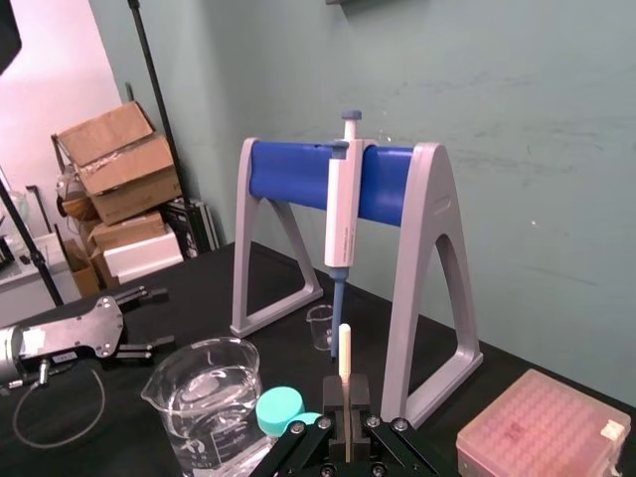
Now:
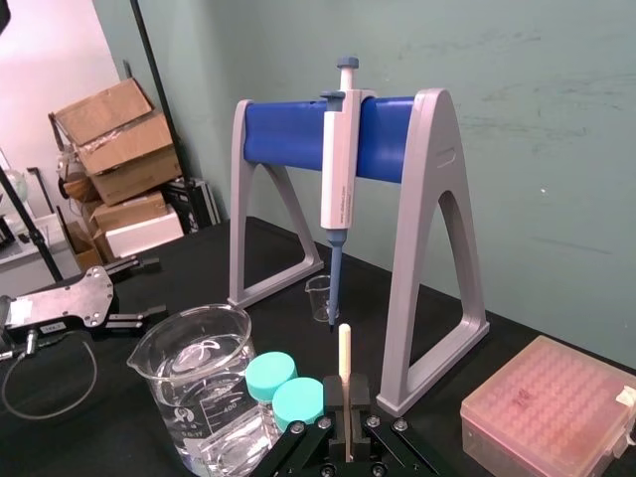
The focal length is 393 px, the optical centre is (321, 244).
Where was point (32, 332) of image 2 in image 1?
[45, 362]
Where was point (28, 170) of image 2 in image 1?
[27, 188]
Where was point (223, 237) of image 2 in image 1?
[224, 262]
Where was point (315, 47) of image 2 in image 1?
[315, 79]
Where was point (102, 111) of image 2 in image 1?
[104, 133]
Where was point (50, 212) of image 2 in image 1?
[47, 230]
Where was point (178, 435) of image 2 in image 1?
[187, 464]
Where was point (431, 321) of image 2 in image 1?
[429, 351]
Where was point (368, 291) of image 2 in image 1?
[366, 320]
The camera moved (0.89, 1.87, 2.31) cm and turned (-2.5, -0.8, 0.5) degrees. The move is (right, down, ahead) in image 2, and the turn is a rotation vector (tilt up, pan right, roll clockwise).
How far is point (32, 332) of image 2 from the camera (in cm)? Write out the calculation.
Same point in image 1: (45, 362)
Lens distortion: small
Corrected for the turn = (45, 362) rotated by (2.5, 0.8, -0.5) degrees = (57, 345)
Parallax in x = 57 - 32 = 25 px
Pixels from centre = 57 - 321 = -264 px
Depth = (focal length * move right - pixels from centre * move ahead) / parallax = (393 * 0.89 - (-264) * 2.31) / 25 = (349.77 - (-609.84)) / 25 = 959.61 / 25 = 38.4 cm
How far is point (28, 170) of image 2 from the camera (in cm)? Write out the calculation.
Same point in image 1: (27, 188)
Lens distortion: small
Corrected for the turn = (27, 188) rotated by (2.5, 0.8, -0.5) degrees = (33, 174)
Parallax in x = 33 - 28 = 5 px, too small to triangulate
Depth by eye ~ 224.0 cm
